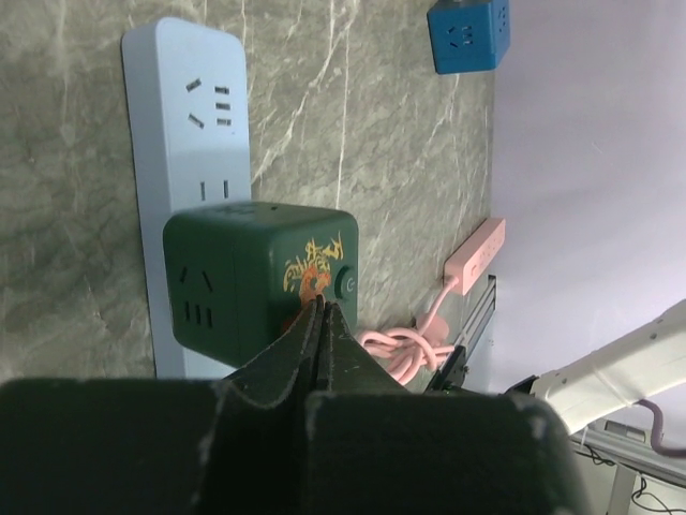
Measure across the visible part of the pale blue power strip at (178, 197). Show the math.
Real size ≈ 4.8 cm
Edge pixels: (137, 202), (249, 191)
Size in the image = √((249 - 137)² + (202 - 191)²) = 113 px
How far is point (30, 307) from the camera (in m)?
0.153
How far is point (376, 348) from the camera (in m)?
0.367
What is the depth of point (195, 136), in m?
0.169
